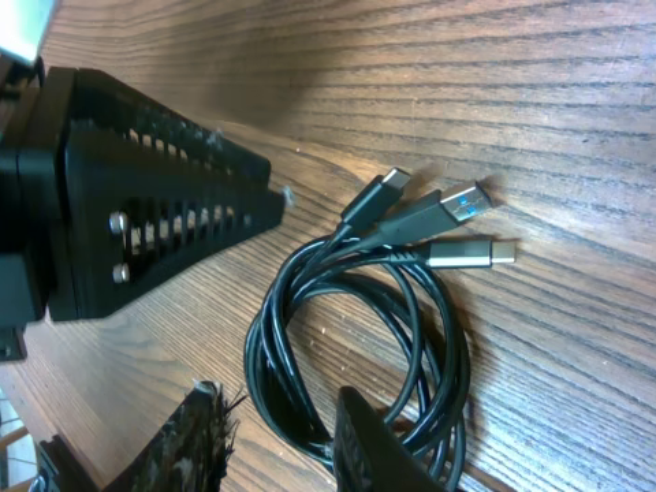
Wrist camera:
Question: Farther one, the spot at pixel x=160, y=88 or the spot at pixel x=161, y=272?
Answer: the spot at pixel x=160, y=88

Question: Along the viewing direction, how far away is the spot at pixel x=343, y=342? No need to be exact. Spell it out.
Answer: twenty-one centimetres

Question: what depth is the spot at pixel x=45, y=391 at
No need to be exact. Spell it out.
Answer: forty-seven centimetres

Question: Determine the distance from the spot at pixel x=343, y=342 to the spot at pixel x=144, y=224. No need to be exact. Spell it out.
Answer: eleven centimetres

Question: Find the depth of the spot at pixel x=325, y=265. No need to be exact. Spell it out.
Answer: nineteen centimetres

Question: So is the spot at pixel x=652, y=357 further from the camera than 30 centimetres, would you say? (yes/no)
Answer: no

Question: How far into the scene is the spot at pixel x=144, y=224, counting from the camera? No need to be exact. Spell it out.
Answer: fourteen centimetres

